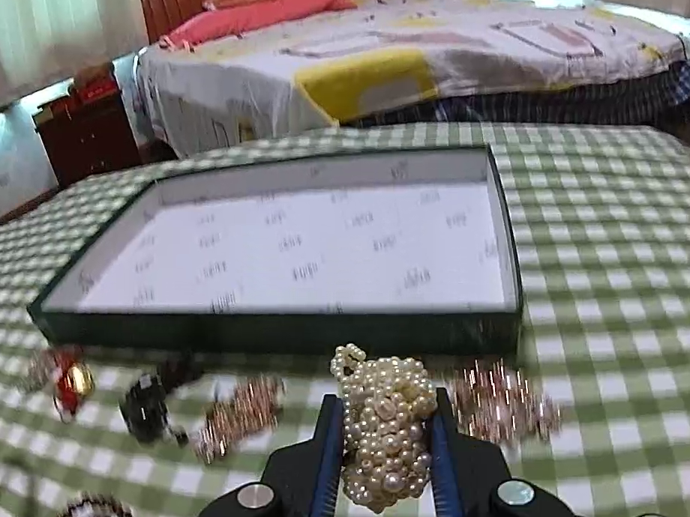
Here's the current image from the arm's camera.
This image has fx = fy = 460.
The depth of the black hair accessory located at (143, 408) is 21.3 cm.
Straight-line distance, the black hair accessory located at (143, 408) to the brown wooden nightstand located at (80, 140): 217.7 cm.
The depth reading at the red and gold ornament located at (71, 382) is 23.8 cm.
